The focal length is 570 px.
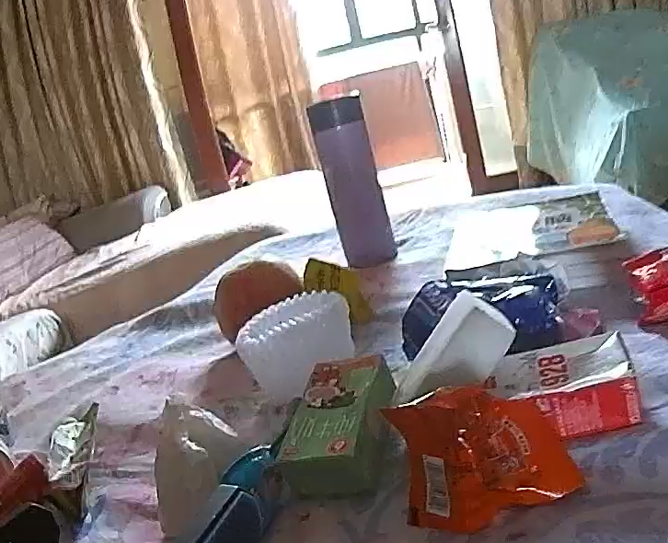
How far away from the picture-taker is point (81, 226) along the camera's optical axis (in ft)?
7.867

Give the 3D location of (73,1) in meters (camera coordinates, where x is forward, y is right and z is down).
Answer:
(2.214, -1.273, -1.221)

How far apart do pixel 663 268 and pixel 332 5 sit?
139.05 inches

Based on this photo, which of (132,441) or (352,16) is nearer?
(132,441)

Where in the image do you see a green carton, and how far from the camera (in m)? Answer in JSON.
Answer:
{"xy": [334, 428], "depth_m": 0.293}

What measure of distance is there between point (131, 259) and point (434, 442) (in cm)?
173.9

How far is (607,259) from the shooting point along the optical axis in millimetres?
402

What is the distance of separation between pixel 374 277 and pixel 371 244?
0.199 ft

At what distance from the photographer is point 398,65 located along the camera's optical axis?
137.31 inches

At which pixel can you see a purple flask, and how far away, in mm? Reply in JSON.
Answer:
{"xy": [357, 184], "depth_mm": 604}

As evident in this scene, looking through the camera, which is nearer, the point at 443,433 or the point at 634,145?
the point at 443,433

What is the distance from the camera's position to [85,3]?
221.8 centimetres

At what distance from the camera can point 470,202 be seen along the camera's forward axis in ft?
2.353

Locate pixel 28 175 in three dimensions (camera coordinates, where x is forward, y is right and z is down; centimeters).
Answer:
(244.6, -150.9, -47.9)

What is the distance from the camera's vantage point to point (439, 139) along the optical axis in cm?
353.1

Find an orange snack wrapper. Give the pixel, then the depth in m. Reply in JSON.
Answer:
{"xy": [486, 465], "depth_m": 0.235}

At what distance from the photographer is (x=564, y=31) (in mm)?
2057

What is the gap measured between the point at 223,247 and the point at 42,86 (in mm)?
1469

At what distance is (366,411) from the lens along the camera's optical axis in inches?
11.80

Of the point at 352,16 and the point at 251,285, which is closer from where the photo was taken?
the point at 251,285
